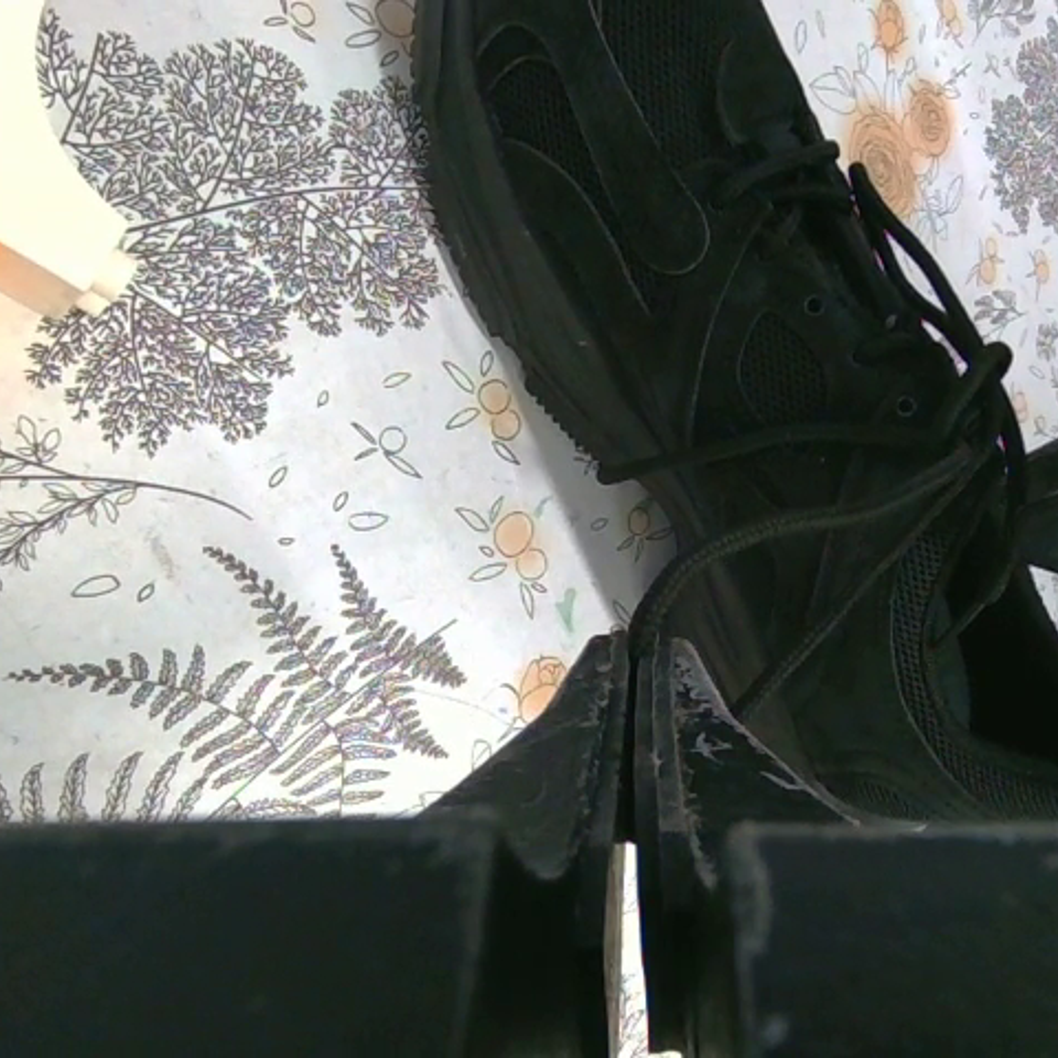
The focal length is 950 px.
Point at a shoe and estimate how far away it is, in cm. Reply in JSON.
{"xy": [684, 276], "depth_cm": 21.0}
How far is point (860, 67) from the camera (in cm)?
35.1
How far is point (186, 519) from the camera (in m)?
0.203
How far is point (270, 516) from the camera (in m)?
0.215
